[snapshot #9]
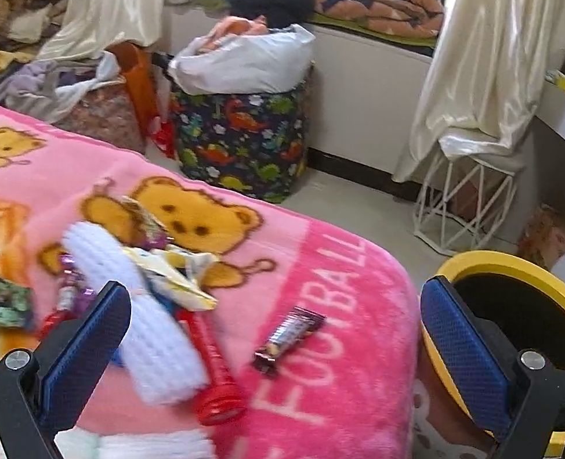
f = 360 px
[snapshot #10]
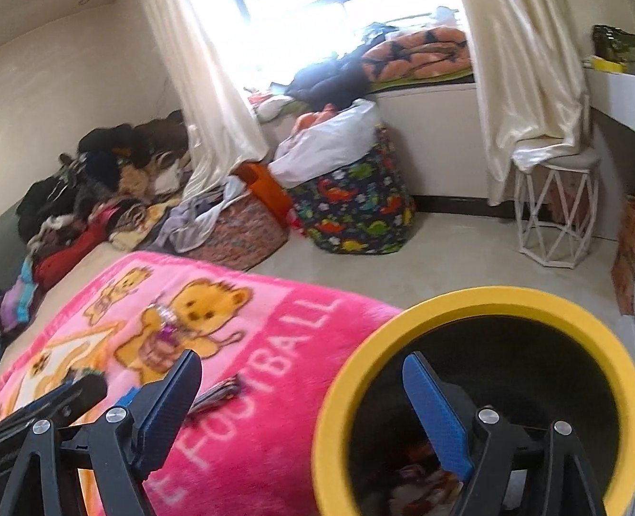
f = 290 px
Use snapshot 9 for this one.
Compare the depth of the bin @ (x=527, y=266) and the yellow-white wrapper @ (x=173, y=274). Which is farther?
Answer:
The bin, I'd say.
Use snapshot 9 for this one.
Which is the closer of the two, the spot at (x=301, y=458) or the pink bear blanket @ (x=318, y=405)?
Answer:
Closer: the spot at (x=301, y=458)
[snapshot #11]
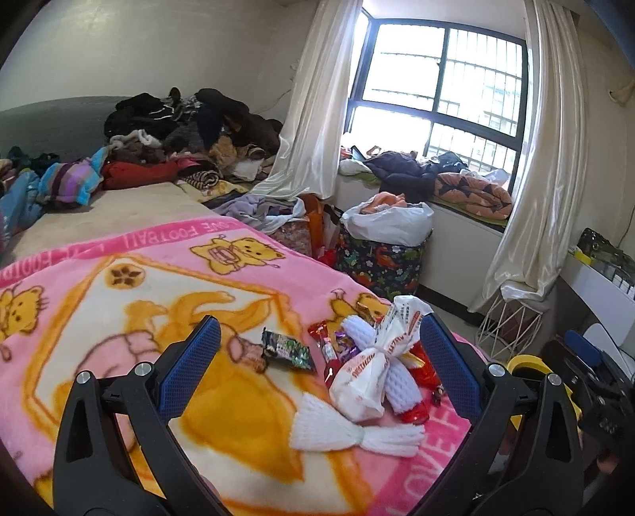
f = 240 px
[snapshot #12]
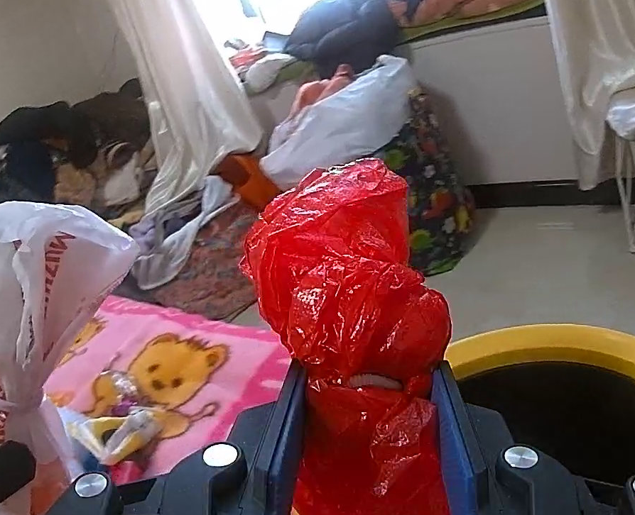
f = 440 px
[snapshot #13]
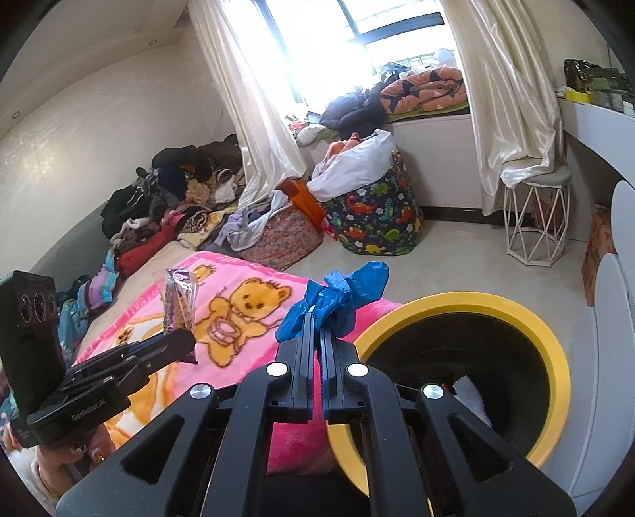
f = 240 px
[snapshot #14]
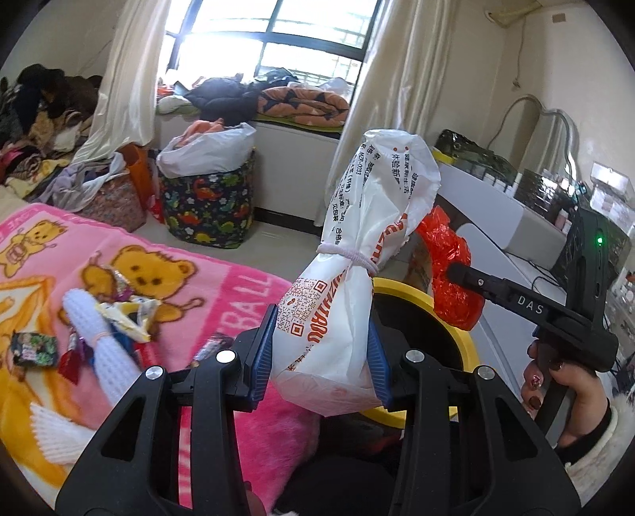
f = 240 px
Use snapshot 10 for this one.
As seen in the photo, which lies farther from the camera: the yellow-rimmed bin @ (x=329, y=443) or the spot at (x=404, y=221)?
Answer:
That would be the spot at (x=404, y=221).
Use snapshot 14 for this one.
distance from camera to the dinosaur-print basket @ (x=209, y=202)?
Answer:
Looks like 1052 mm.
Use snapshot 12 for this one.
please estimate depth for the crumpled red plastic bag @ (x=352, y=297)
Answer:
I'd estimate 114 mm.
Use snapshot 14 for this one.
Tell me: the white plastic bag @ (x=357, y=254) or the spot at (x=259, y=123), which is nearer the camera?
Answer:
The white plastic bag @ (x=357, y=254) is nearer.
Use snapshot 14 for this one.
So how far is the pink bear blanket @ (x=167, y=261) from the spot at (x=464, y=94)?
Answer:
They're about 1696 mm apart.
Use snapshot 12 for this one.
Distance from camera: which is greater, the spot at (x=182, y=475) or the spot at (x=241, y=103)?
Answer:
The spot at (x=241, y=103).
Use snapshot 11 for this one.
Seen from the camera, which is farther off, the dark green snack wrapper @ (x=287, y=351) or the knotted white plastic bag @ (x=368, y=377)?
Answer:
It's the dark green snack wrapper.
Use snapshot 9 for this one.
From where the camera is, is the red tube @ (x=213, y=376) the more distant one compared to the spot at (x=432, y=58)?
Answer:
no
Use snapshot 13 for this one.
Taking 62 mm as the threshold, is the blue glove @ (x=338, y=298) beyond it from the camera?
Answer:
yes
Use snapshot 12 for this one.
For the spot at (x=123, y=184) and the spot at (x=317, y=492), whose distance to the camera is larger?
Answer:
It's the spot at (x=123, y=184).
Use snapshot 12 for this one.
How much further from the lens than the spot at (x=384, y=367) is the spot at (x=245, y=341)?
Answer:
Around 360 mm deeper.
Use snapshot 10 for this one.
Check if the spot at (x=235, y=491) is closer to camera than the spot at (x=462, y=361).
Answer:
yes
